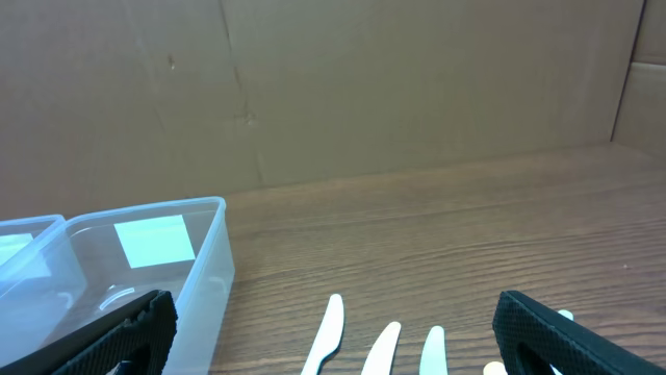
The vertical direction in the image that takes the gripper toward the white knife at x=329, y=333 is down.
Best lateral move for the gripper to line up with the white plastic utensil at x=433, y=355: right.
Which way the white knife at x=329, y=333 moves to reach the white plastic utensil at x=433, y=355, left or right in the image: right.
